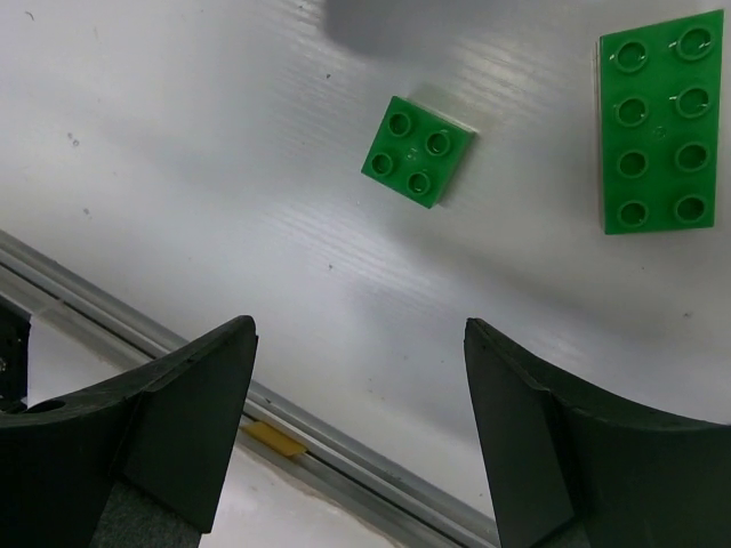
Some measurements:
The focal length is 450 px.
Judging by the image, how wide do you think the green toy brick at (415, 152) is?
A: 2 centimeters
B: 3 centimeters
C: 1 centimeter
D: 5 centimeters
B
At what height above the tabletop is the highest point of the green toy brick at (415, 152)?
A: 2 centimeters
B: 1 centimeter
A
